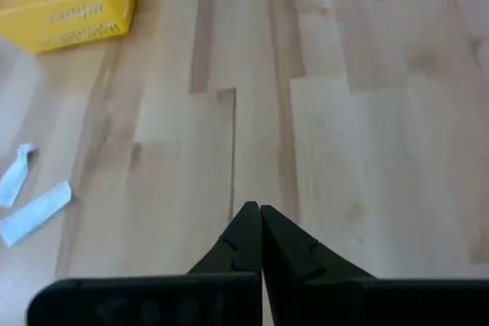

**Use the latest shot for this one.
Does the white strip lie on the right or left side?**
left

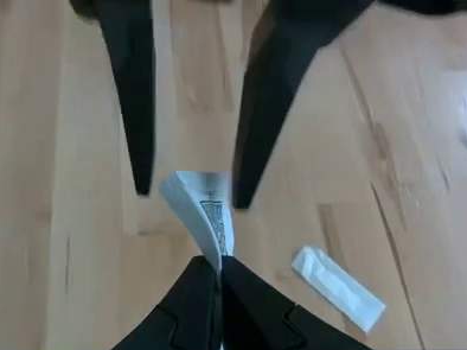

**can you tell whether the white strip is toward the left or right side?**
right

